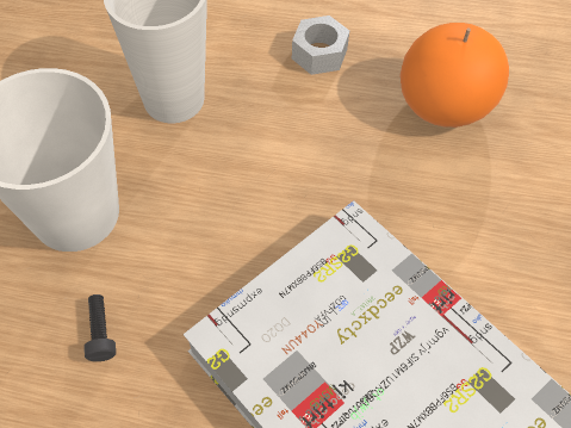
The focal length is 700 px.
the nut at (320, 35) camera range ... 55.6 cm
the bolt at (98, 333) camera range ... 42.0 cm
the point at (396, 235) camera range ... 47.6 cm
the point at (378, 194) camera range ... 49.2 cm
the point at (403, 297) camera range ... 42.1 cm
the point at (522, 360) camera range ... 40.3 cm
